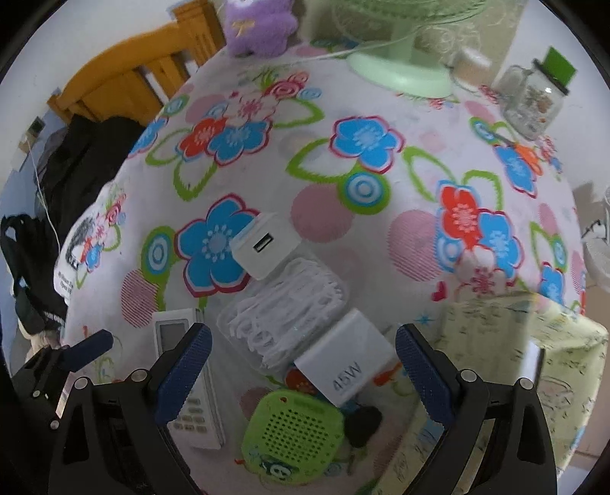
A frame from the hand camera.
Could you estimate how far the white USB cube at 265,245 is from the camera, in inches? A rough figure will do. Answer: ~6 in.
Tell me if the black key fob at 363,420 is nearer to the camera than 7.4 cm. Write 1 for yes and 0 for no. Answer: 0
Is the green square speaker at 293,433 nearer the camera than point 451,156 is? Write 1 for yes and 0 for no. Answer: 1
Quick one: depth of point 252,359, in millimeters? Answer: ~170 mm.
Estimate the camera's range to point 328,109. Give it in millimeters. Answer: ~232 mm.
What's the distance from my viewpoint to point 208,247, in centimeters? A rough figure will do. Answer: ~20 cm.
